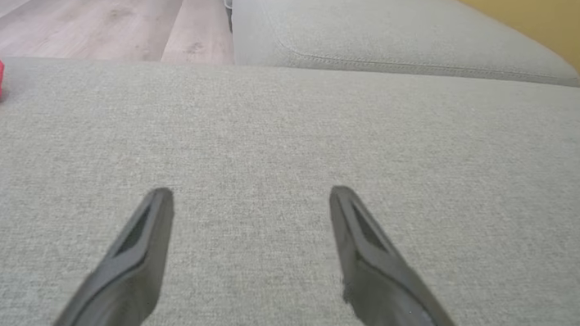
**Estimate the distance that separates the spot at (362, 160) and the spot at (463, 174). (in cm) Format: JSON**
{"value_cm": 6.6}

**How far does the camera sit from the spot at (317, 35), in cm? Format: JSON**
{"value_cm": 65.6}

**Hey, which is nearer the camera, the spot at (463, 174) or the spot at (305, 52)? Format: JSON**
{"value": "spot at (463, 174)"}

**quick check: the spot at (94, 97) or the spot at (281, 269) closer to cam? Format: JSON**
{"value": "spot at (281, 269)"}

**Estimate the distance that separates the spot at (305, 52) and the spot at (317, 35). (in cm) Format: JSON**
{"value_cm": 4.9}

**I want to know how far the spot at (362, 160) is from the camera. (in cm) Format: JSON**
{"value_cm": 27.1}

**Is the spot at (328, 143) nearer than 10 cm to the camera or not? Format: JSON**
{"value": false}

